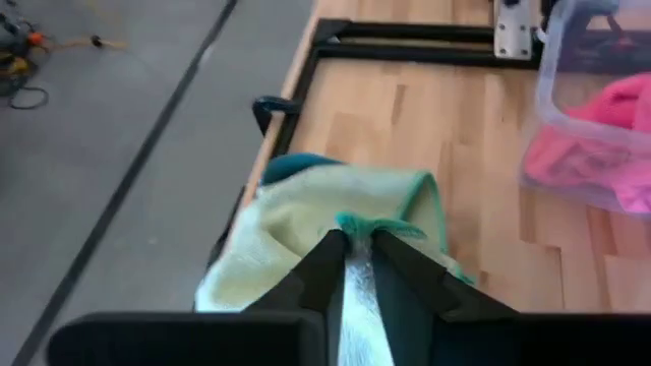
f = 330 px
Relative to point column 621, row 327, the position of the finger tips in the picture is higher.
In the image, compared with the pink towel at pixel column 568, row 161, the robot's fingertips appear lower.
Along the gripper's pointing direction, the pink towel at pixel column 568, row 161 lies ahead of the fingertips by 0.256 m.
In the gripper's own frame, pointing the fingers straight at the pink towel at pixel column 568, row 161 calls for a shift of 0.256 m right and 0.043 m down.
